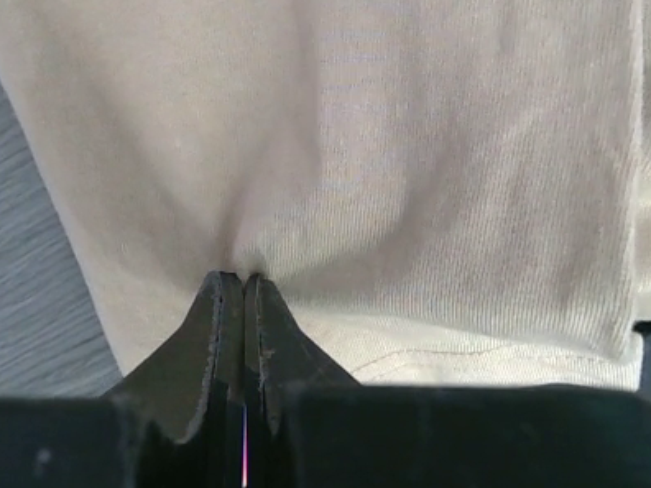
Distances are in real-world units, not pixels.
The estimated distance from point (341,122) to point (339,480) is 4 in.
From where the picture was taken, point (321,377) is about 3 in away.
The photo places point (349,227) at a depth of 5 in.
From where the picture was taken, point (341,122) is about 5 in away.
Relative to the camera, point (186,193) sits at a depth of 6 in.
